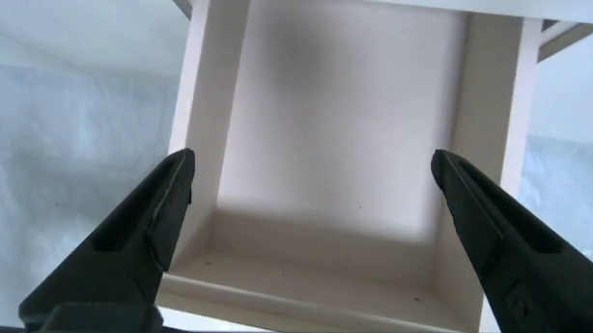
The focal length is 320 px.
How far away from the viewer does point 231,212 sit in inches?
17.85

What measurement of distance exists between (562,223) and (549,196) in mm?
75

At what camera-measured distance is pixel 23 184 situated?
874mm

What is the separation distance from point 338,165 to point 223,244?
7.87 inches

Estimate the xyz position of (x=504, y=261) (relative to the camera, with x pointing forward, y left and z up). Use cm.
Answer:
(8.5, -5.6, -2.6)

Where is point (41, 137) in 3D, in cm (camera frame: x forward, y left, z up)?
(86.7, 71.7, 8.1)

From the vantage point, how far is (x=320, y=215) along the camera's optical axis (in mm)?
440

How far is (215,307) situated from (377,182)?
0.25 m

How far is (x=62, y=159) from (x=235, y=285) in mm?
812

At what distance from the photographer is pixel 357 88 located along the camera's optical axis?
1.379ft

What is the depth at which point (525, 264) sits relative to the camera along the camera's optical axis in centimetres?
7.7

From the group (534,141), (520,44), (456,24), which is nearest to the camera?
(520,44)

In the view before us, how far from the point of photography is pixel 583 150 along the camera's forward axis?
2.434ft

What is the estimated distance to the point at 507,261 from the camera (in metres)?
0.08

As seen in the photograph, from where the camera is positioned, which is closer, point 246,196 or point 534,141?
point 246,196

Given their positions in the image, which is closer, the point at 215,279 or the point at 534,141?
the point at 215,279

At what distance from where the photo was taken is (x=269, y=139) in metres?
0.43

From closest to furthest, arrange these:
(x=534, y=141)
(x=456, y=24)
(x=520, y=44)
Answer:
(x=520, y=44) < (x=456, y=24) < (x=534, y=141)

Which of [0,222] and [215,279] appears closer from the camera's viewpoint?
[215,279]

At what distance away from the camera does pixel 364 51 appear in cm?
41.9

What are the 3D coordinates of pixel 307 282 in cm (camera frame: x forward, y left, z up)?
(37.3, -1.3, -13.7)

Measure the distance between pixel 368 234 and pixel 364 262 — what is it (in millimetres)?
39

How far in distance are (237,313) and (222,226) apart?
172mm
